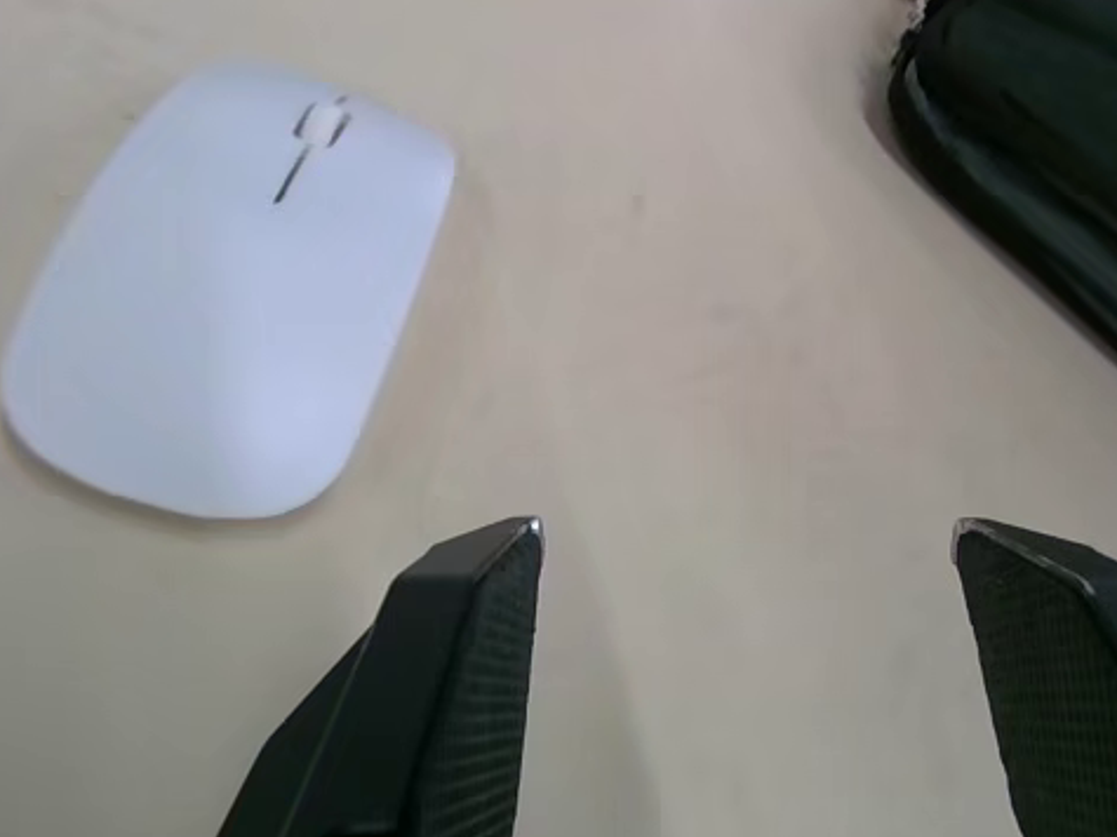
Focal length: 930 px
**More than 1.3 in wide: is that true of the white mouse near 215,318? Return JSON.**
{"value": true}

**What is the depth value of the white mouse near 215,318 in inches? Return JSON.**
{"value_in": 5.8}

